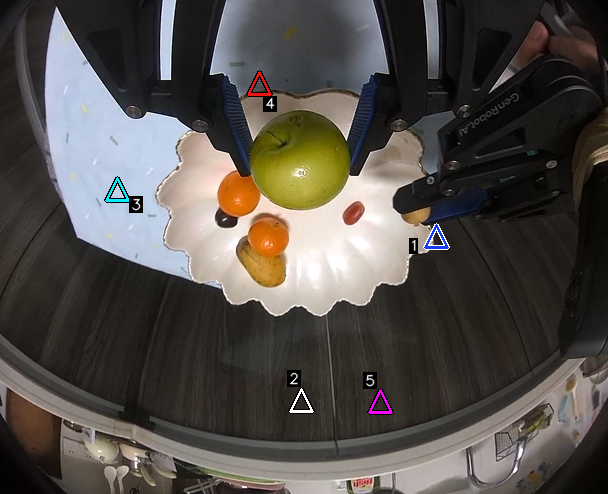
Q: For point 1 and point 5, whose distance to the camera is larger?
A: point 1
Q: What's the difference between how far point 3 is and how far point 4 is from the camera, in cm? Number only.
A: 6.0
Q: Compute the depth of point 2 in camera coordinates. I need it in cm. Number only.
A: 32.7
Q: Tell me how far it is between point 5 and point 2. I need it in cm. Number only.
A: 13.6
